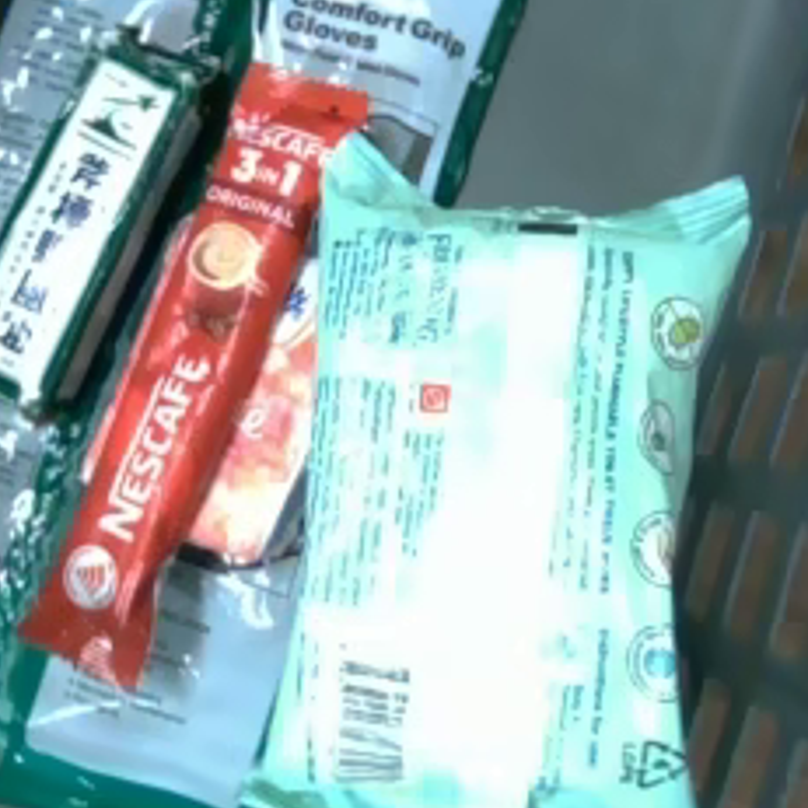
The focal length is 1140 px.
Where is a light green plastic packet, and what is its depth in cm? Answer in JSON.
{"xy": [473, 718], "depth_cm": 19.3}
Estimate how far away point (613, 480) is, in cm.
19.3
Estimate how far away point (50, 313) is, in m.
0.285
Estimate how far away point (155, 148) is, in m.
0.287
